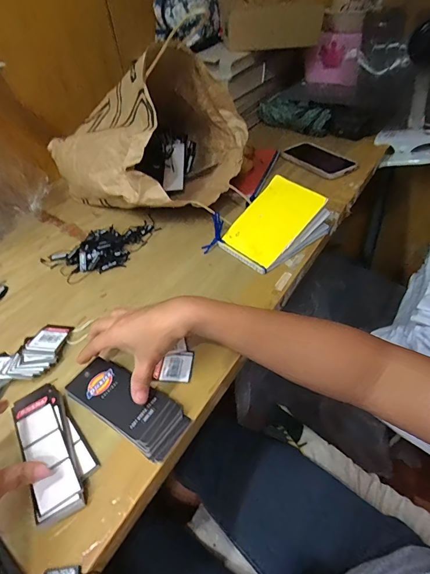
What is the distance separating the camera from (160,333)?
32.4cm

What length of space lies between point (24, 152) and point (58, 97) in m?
0.145

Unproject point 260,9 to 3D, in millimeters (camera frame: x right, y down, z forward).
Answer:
(114, -701, 887)

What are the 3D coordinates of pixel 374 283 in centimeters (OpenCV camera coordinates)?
(51.3, -1.2, 112.9)

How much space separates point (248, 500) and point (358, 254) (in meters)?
0.949

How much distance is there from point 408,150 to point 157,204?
585mm

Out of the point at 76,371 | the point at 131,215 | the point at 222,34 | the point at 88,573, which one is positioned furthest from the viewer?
the point at 222,34

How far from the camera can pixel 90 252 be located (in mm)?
545

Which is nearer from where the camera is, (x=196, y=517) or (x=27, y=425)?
(x=27, y=425)

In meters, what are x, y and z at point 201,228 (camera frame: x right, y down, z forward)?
(-0.023, -0.098, 0.590)

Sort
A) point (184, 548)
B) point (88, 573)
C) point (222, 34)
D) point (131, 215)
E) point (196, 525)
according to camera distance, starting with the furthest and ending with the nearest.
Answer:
point (222, 34), point (131, 215), point (196, 525), point (184, 548), point (88, 573)

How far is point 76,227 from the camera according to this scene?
0.645m

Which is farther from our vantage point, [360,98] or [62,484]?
[360,98]

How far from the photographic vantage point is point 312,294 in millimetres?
1037

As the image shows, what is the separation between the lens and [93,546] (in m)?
0.282

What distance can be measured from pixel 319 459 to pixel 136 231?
0.488 m

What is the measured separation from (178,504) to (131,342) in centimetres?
44.8

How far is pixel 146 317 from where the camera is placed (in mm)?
327

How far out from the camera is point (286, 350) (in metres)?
0.325

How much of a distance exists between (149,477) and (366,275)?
3.329 feet

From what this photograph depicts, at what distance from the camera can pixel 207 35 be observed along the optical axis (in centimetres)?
84.3

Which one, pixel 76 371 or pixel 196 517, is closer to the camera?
pixel 76 371

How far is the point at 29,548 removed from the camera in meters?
0.287
